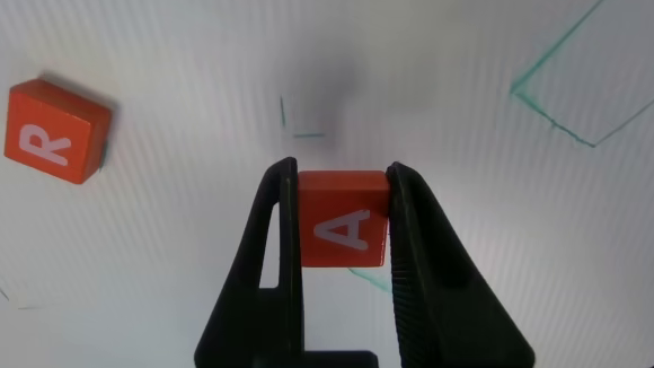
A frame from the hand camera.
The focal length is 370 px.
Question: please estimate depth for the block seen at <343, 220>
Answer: 4.5 in

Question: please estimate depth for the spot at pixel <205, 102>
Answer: 5.5 in

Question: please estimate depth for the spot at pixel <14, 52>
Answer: 5.0 in

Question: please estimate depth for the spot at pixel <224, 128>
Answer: 5.7 in

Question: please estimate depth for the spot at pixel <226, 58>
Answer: 5.2 in

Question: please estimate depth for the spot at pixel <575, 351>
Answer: 8.7 in

